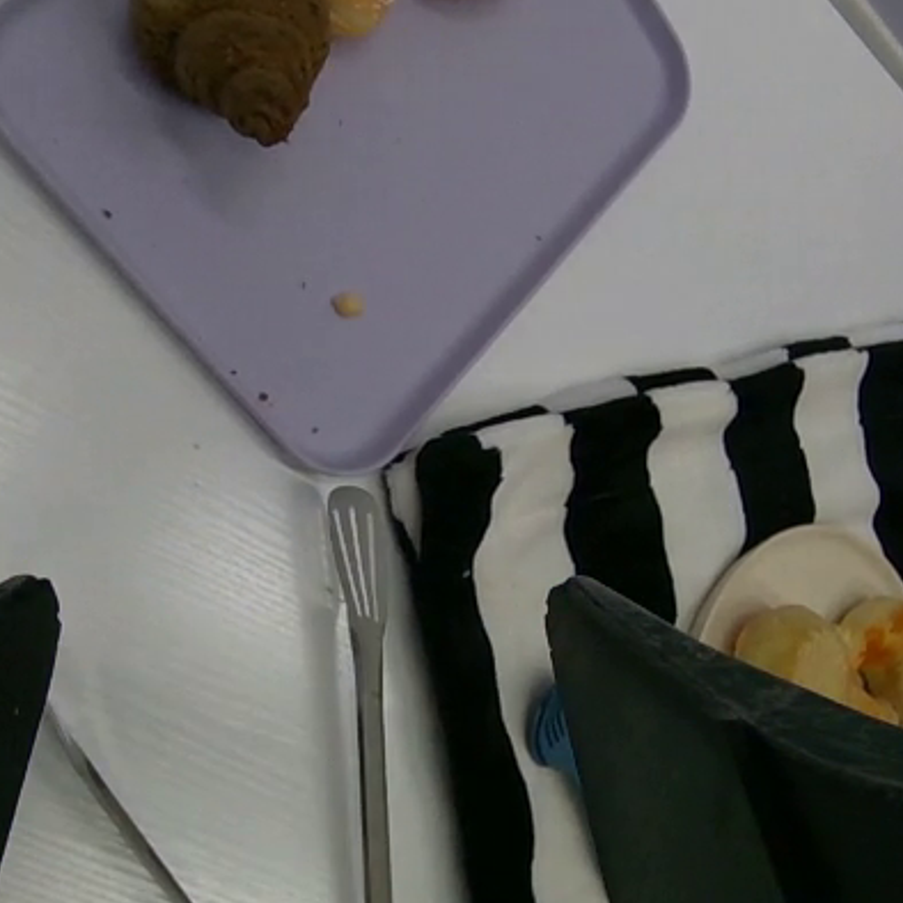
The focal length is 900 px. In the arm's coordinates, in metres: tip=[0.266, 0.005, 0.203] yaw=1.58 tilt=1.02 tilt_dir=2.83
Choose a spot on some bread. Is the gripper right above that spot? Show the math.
Bread: at (230, 19)
Where the gripper would land: (78, 555)
Gap right in the picture ≈ 0.034 m
Gap up in the picture ≈ 0.174 m
Picture right, in the arm's axes = (cos(yaw), sin(yaw)) = (cos(1.58), sin(1.58)) = (-0.009, 1.000)
Picture up, in the arm's axes = (-sin(yaw), cos(yaw)) = (-1.000, -0.009)
Move = gap right × picture right + gap up × picture up = 0.034 × (-0.009, 1.000) + 0.174 × (-1.000, -0.009) = (-0.174, 0.032) m
Target = tip + move = (0.266, 0.005) + (-0.174, 0.032) = (0.092, 0.037) m
Length of the move = √((-0.174)² + 0.032²) = 0.177 m
Lined up (within 0.02 m)? 0.177 ≥ 0.02, so no
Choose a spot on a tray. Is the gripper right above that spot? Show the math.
Tray: at (464, 136)
Where the gripper would land: (78, 555)
Gap right in the picture ≈ 0.162 m
Gap up in the picture ≈ 0.182 m
Picture right, in the arm's axes = (cos(yaw), sin(yaw)) = (cos(1.58), sin(1.58)) = (-0.009, 1.000)
Picture up, in the arm's axes = (-sin(yaw), cos(yaw)) = (-1.000, -0.009)
Move = gap right × picture right + gap up × picture up = 0.162 × (-0.009, 1.000) + 0.182 × (-1.000, -0.009) = (-0.183, 0.160) m
Target = tip + move = (0.266, 0.005) + (-0.183, 0.160) = (0.083, 0.165) m
Length of the move = √((-0.183)² + 0.160²) = 0.243 m
Lined up (within 0.02 m)? 0.243 ≥ 0.02, so no
